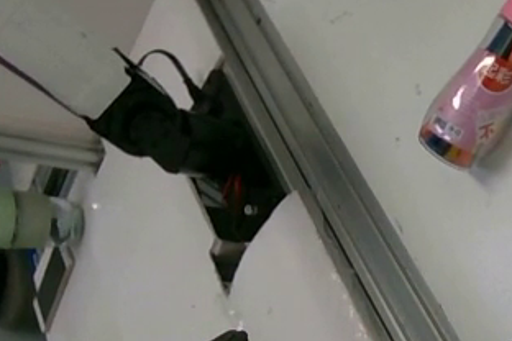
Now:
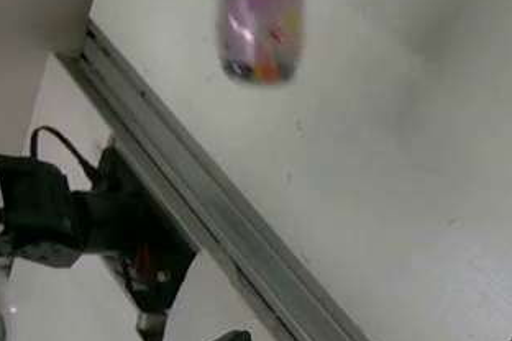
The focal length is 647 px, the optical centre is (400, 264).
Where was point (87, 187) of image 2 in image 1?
[189, 106]
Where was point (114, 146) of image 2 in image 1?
[221, 70]
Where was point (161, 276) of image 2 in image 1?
[248, 209]
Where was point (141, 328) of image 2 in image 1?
[215, 253]
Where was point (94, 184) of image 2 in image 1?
[196, 104]
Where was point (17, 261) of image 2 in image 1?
[106, 160]
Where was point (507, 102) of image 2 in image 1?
out of view
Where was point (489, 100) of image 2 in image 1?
out of view
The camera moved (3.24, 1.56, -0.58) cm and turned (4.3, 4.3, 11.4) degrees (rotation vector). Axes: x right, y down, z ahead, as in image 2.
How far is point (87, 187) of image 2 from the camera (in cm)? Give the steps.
In image 1: (189, 106)
Lens distortion: small
Without the rotation = (189, 106) rotated by (-4.3, -4.3, -11.4) degrees = (114, 203)
Shift in x = 114 − 87 = 27 px
Pixels from centre = 114 − 400 = -286 px
Depth = (focal length × move right − pixels from centre × move ahead) / shift = (647 × 3.24 − (-286) × (-0.58)) / 27 = (2096.28 − 165.88) / 27 = 1930.4 / 27 = 71.5 cm
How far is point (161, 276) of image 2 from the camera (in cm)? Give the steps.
In image 1: (248, 209)
Lens distortion: small
Without the rotation = (248, 209) rotated by (-4.3, -4.3, -11.4) degrees = (193, 293)
Shift in x = 193 − 161 = 32 px
Pixels from centre = 193 − 400 = -207 px
Depth = (focal length × move right − pixels from centre × move ahead) / shift = (647 × 3.24 − (-207) × (-0.58)) / 32 = (2096.28 − 120.06) / 32 = 1976.22 / 32 = 61.8 cm
